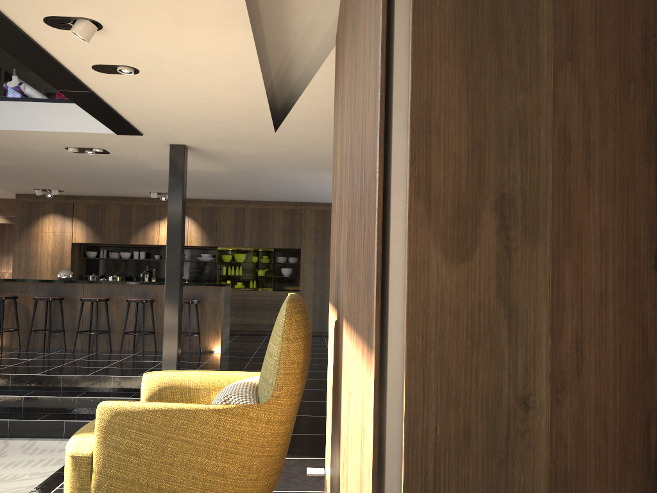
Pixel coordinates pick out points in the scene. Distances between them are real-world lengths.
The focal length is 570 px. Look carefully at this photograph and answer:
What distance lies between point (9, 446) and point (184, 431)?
4.39m

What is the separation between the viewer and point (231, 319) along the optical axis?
11479 mm

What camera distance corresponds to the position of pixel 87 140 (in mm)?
6634

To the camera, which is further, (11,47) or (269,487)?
(11,47)

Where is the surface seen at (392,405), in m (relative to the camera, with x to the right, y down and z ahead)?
(0.13, 0.31, 1.18)

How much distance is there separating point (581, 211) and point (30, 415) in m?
6.34

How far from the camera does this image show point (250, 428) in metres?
2.21

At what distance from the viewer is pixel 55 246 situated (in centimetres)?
1141

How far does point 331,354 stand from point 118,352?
6.11 meters

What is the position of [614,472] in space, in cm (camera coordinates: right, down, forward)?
(59, 45, 118)

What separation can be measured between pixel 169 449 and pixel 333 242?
4.60ft

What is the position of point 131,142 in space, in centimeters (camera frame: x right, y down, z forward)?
(-232, -131, 668)

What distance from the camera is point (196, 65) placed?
4153mm

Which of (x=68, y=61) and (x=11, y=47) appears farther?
(x=68, y=61)

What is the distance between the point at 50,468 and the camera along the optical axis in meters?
4.96

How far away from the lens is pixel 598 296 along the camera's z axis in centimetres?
119

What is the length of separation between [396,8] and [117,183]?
372 inches

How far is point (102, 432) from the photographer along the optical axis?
7.18 feet

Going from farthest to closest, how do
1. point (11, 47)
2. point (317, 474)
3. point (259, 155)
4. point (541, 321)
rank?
point (259, 155)
point (11, 47)
point (317, 474)
point (541, 321)

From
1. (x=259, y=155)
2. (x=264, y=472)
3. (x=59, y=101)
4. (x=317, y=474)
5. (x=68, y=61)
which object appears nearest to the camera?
(x=264, y=472)

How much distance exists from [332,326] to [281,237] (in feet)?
28.4

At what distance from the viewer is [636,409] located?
1183 millimetres
